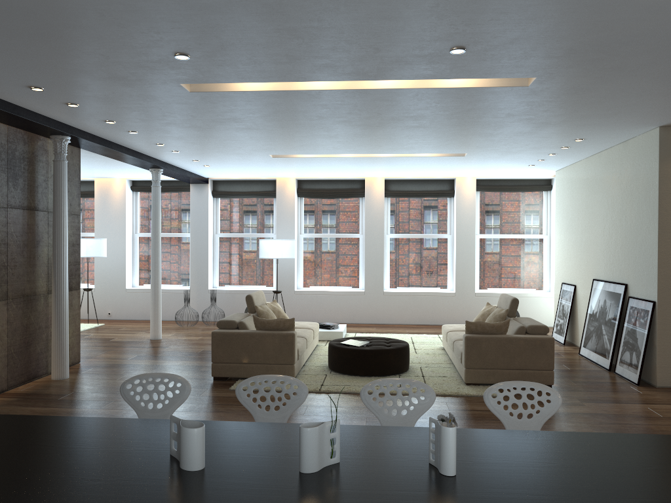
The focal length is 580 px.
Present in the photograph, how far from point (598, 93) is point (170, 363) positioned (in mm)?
6059

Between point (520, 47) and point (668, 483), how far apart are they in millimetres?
2959

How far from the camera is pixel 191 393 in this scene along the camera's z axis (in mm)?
6302

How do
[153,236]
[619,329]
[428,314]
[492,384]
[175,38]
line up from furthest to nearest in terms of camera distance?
1. [428,314]
2. [153,236]
3. [619,329]
4. [492,384]
5. [175,38]

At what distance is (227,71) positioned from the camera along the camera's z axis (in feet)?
15.2

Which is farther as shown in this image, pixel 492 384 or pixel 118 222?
pixel 118 222

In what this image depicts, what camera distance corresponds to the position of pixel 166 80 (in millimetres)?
4912

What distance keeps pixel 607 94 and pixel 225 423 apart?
4.48m

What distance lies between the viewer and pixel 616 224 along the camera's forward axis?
784 centimetres

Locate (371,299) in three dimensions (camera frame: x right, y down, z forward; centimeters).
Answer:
(73, 99, 1193)

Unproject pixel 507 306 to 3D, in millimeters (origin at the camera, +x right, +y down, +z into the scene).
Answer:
(2272, 723, 7677)

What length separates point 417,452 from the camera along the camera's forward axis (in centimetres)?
247

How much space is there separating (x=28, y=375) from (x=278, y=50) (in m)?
4.99

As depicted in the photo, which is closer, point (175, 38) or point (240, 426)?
point (240, 426)

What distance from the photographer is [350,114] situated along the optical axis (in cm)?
615

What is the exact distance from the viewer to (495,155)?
8.85m

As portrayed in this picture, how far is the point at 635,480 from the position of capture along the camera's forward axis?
7.18ft

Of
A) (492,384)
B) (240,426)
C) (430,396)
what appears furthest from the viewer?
(492,384)

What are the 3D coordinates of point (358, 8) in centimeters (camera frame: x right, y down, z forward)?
(14, -142, 339)

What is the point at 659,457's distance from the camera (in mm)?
2429

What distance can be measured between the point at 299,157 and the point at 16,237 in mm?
4226

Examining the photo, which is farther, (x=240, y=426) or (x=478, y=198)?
(x=478, y=198)

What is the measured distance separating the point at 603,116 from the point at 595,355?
352 centimetres
